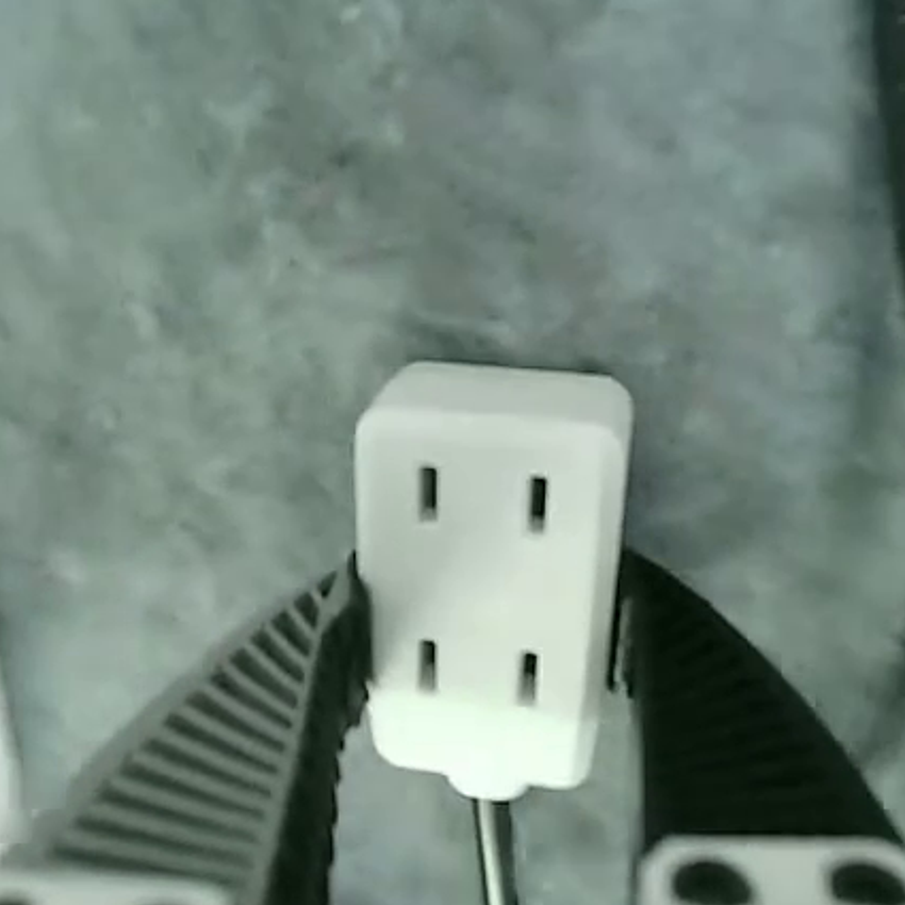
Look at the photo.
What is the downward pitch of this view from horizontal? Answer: About 69 deg
